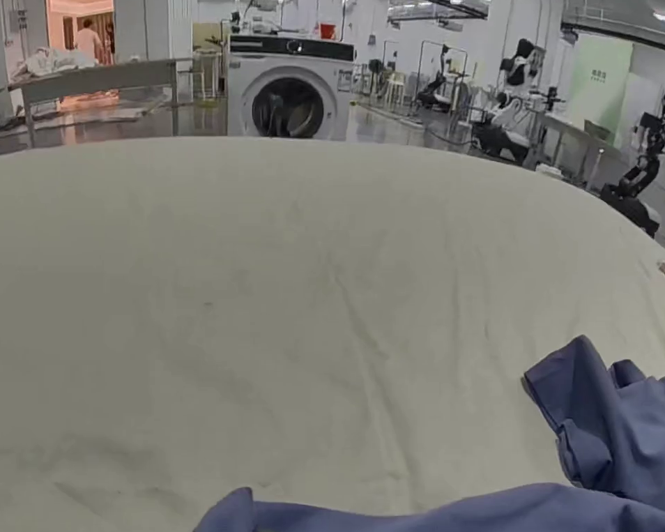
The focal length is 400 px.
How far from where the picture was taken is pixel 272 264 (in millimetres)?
357

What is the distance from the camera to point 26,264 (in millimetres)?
306

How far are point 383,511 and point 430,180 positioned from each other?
2.042ft

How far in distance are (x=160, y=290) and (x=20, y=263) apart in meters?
0.17

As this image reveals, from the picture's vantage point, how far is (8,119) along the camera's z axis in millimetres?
4453

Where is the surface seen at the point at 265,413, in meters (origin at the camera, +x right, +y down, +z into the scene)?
(-0.036, 0.083, 0.211)

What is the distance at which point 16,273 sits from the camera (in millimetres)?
291

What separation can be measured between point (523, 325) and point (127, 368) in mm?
336

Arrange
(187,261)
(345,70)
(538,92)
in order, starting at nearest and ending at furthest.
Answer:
1. (187,261)
2. (345,70)
3. (538,92)

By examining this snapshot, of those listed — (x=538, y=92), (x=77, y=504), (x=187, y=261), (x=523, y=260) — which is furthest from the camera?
(x=538, y=92)

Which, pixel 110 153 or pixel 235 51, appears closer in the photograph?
pixel 110 153

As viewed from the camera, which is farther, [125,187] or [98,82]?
[98,82]

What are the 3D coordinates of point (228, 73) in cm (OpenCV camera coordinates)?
(-42.8, -92.0, 170.2)

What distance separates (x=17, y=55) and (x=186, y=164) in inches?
261.35

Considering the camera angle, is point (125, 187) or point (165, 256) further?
point (125, 187)

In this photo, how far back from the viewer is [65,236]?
1.186ft

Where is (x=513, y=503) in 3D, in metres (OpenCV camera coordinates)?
(0.084, 0.094, 0.141)

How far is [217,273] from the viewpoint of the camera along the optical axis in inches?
13.00

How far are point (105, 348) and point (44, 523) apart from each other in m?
0.13

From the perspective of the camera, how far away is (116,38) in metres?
5.13

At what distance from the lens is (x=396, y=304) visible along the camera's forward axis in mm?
334

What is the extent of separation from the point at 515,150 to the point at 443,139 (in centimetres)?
95.8

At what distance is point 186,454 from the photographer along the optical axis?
17.6cm
